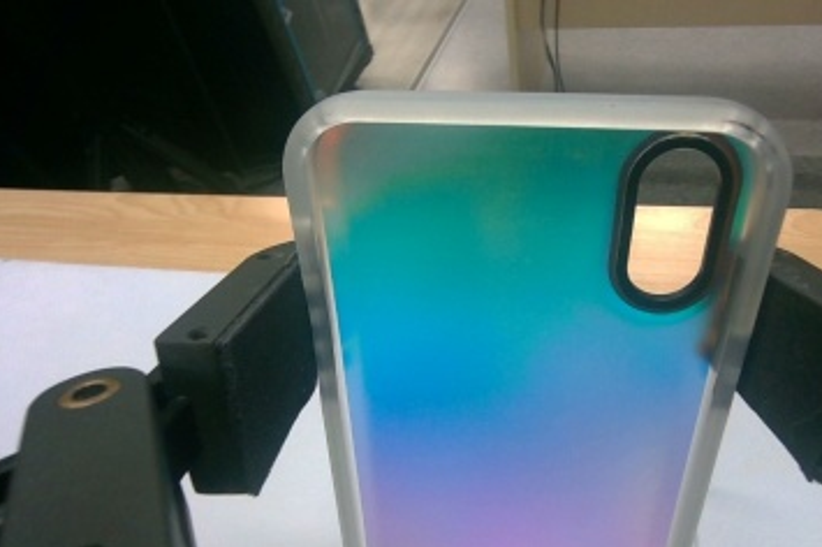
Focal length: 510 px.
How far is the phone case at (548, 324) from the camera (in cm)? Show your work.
Real size ≈ 7.3 cm
Endpoints: (313, 324), (751, 324)
Apparent size = 751 − 313 = 438 px
Distance = focal length × real size / apparent size = 510 × 7.3 / 438 = 8.5 cm
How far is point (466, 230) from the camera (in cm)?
7.7
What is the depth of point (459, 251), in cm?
7.8
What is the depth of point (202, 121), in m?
1.295
